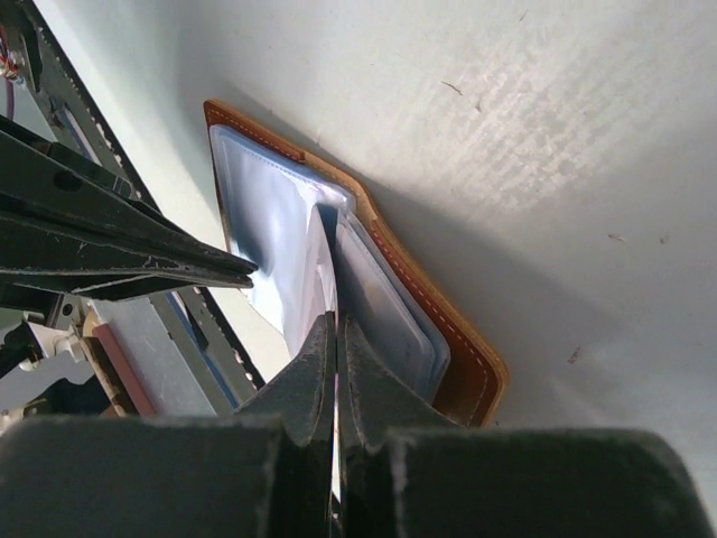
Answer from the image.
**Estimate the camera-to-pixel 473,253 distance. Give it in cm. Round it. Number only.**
13

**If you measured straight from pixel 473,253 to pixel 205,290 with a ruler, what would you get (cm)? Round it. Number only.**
22

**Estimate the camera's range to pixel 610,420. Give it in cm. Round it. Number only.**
12

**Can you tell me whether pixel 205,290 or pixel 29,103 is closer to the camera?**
pixel 205,290

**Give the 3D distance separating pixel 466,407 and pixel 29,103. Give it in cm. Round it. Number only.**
55

